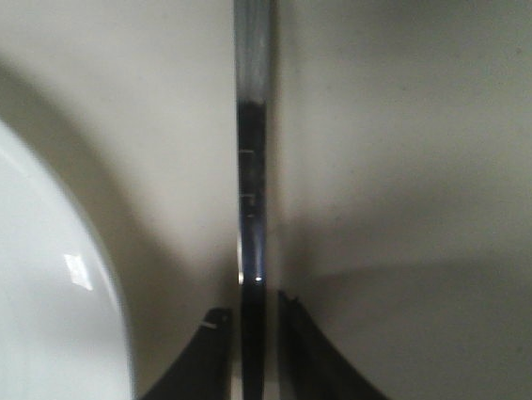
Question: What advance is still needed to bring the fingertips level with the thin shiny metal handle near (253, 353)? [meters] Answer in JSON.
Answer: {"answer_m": 0.006}

